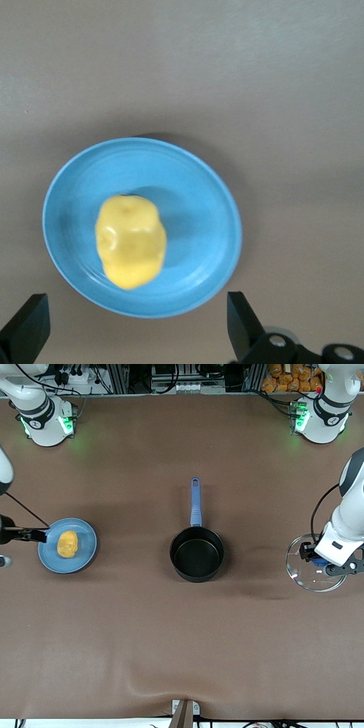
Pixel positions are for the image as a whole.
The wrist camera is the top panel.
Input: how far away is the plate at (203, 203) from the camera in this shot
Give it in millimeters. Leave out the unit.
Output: 295
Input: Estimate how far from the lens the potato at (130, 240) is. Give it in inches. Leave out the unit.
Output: 10.8
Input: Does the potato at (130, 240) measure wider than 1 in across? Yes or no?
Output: Yes
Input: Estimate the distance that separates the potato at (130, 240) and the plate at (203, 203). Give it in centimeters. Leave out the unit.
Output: 7.9
